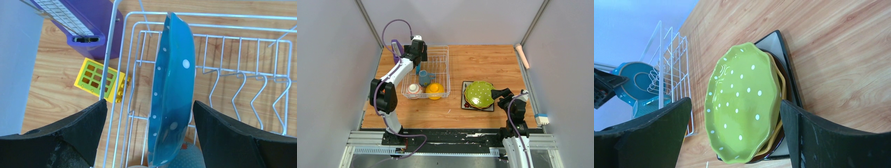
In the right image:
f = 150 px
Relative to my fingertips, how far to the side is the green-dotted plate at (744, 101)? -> Estimate: 1.2 centimeters to the right.
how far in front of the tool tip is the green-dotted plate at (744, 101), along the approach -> Approx. 5.1 centimeters.
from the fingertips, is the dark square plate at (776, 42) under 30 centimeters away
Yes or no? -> Yes.
